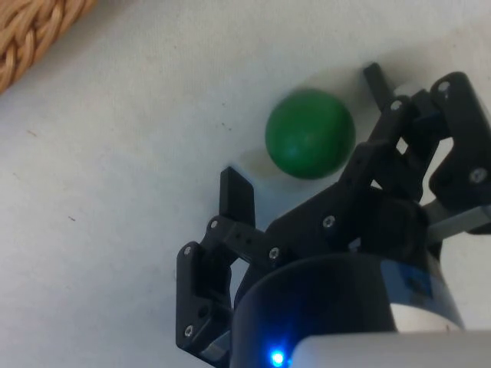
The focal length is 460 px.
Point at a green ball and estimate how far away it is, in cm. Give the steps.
Location: (311, 126)
Endpoints: (265, 134), (354, 134)
Size in the image = 354 - 265 = 89 px
True size ≈ 4.2 cm
Distance = focal length × true size / size in the image = 460 × 4.2 / 89 = 21.7 cm
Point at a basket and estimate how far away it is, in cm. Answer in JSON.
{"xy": [31, 23], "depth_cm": 14.5}
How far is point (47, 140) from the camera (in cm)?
26.0
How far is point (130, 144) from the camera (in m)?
0.262
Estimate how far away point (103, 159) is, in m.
0.269
